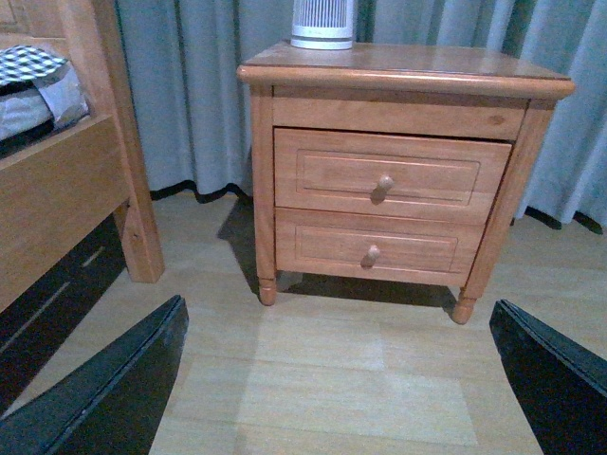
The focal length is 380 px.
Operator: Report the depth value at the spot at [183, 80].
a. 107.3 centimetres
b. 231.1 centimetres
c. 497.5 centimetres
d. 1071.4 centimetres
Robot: a
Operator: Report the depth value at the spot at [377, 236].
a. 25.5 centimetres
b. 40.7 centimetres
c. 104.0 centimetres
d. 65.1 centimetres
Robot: d
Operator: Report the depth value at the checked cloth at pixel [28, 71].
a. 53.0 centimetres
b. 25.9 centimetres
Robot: a
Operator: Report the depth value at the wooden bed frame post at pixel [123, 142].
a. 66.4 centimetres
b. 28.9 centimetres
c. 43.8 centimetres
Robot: a
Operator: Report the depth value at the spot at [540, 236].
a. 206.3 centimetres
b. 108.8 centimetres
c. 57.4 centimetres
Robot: b
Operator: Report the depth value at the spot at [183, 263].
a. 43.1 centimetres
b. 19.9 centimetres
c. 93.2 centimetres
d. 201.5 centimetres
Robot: c
